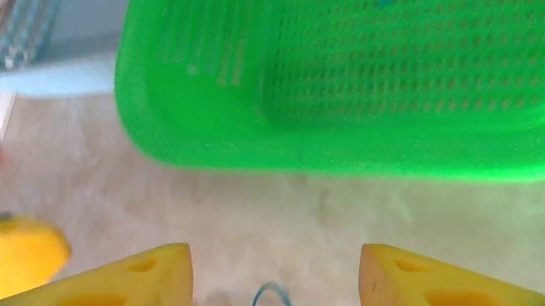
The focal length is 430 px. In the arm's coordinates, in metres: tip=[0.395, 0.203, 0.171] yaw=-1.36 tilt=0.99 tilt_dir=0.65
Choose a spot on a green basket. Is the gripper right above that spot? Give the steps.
Green basket: pixel (252, 146)
Where the gripper would land: (446, 276)
Offset right in the picture ≈ -0.050 m
Offset up in the picture ≈ 0.052 m
Picture right, in the arm's axes = (cos(yaw), sin(yaw)) = (cos(-1.36), sin(-1.36)) = (0.209, -0.978)
Picture up, in the arm's axes = (-sin(yaw), cos(yaw)) = (0.978, 0.209)
Move = offset right · picture right + offset up · picture up = -0.050 · (0.209, -0.978) + 0.052 · (0.978, 0.209) = (0.040, 0.060) m
New position = tip + move = (0.395, 0.203) + (0.040, 0.060) = (0.435, 0.263) m
Length of the move = √(0.040² + 0.060²) = 0.072 m
Lined up (within 0.02 m)? 0.072 ≥ 0.02, so no
